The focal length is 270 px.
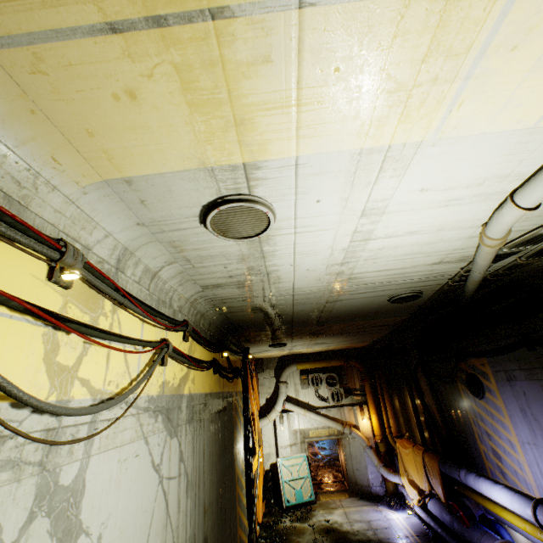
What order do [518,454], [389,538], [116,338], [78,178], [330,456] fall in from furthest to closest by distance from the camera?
[330,456], [389,538], [518,454], [116,338], [78,178]

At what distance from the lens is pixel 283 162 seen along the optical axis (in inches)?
96.6

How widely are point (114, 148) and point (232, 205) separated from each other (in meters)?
1.10

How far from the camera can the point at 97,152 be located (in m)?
2.17

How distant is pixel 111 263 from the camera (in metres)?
3.07

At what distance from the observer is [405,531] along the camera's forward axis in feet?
33.3

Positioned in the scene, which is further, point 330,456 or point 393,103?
point 330,456

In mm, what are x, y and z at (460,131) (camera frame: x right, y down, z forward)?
(1612, -1199, 2318)

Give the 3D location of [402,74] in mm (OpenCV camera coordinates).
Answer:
(887, -1335, 1837)

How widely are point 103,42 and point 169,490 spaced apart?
4.98 m

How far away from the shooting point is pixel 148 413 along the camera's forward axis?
353 cm

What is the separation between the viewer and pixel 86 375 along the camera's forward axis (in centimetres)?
251

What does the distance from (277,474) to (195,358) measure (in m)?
13.1

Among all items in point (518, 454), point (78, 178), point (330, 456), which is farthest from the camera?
point (330, 456)

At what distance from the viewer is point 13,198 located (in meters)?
1.99

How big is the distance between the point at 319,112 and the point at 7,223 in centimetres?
235

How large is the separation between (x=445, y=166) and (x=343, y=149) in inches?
44.9

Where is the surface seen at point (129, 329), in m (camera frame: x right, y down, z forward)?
(-1.73, 0.71, 3.30)

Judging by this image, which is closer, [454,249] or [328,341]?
[454,249]

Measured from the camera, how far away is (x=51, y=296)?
2230mm

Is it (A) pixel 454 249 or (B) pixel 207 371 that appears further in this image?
(B) pixel 207 371

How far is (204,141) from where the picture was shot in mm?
2172

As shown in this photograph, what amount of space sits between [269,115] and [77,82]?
4.07 ft
